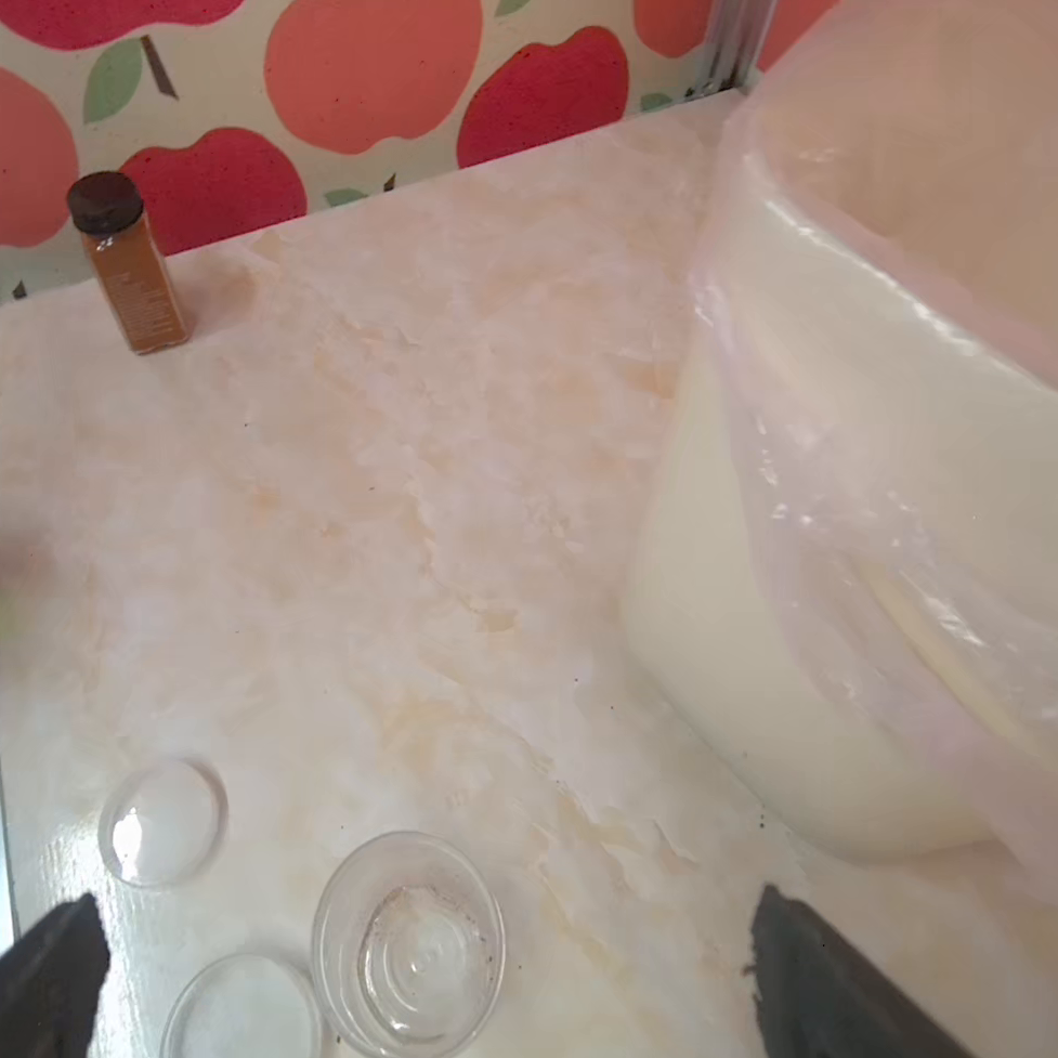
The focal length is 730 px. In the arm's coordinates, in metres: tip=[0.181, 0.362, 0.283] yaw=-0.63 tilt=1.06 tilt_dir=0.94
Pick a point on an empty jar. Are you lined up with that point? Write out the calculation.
Empty jar: at (410, 951)
Going straight down, the gripper lands at: (434, 1031)
Gap right in the picture ≈ -0.011 m
Gap up in the picture ≈ 0.029 m
Picture right, in the arm's axes = (cos(yaw), sin(yaw)) = (cos(-0.63), sin(-0.63)) = (0.808, -0.589)
Picture up, in the arm's axes = (-sin(yaw), cos(yaw)) = (0.589, 0.808)
Move = gap right * picture right + gap up * picture up = -0.011 * (0.808, -0.589) + 0.029 * (0.589, 0.808) = (0.008, 0.030) m
New position = tip + move = (0.181, 0.362) + (0.008, 0.030) = (0.189, 0.392) m
Length of the move = sqrt(0.008^2 + 0.030^2) = 0.031 m
Lined up (within 0.02 m)? 0.031 >= 0.02, so no
